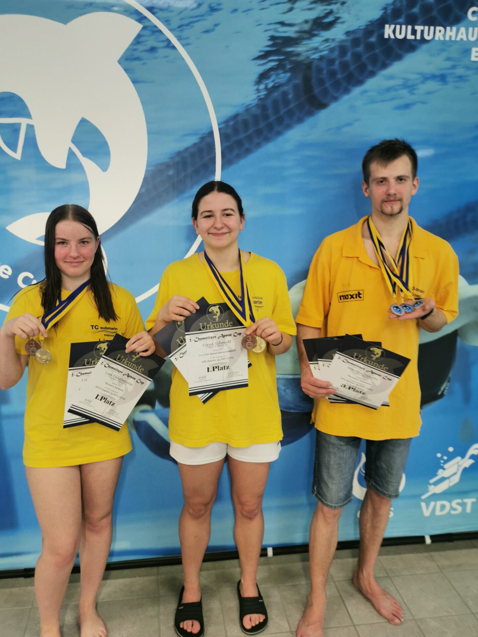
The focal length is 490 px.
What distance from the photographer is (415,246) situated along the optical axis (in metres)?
2.10

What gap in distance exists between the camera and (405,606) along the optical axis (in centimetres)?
234

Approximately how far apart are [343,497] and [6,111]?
2299mm

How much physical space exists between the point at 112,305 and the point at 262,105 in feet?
4.01

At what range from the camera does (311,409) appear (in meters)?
2.59

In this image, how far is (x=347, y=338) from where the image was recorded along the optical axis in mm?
1943

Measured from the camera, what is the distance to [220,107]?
231cm

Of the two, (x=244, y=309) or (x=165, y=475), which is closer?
(x=244, y=309)

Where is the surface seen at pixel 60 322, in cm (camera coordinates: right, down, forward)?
(-67, 2, 182)

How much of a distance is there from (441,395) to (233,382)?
4.47 feet

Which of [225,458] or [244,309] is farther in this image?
[225,458]

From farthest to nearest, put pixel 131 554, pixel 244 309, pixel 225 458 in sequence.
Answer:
pixel 131 554, pixel 225 458, pixel 244 309

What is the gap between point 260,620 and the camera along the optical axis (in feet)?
7.16

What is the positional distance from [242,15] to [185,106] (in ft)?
1.58

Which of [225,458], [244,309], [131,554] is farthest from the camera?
[131,554]

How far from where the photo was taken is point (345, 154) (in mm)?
2414

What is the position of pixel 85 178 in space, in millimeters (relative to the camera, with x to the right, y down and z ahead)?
(-724, -658, 2299)

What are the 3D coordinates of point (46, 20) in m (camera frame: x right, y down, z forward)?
(-0.86, -1.33, 2.17)

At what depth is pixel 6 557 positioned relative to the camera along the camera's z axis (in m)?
2.56

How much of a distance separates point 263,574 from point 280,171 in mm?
2080

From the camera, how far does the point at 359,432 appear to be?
2.08m

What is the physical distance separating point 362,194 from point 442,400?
1204 mm

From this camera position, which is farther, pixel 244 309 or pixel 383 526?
pixel 383 526
